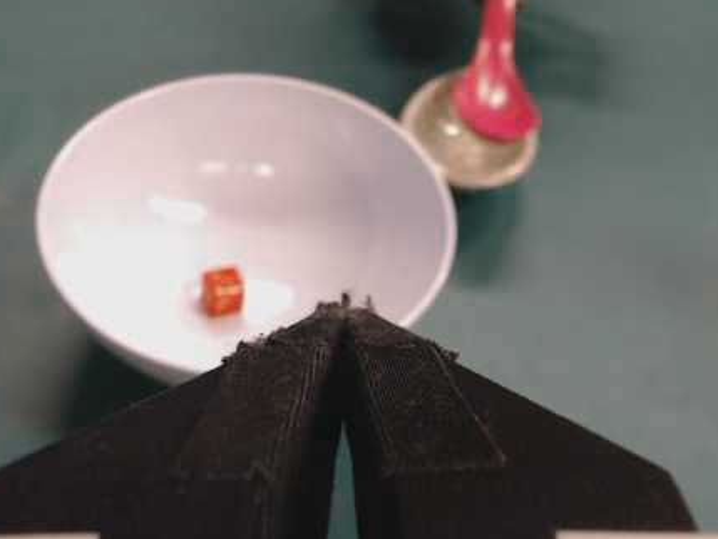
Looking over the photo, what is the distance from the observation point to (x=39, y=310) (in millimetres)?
350

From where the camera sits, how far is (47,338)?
1.124 ft

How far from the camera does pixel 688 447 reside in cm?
34.3

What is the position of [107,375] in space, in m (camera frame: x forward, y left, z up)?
(0.335, 0.079, -0.034)

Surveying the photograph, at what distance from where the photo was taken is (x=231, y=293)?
1.092 feet

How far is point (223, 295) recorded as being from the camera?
0.332 meters

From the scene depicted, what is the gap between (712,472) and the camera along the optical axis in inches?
13.31

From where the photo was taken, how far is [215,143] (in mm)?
358

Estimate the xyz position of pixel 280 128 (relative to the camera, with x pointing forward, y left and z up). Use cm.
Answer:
(36.0, 2.7, 4.8)

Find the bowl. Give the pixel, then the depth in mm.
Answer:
[320,174], 358 mm

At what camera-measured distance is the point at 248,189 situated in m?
0.363
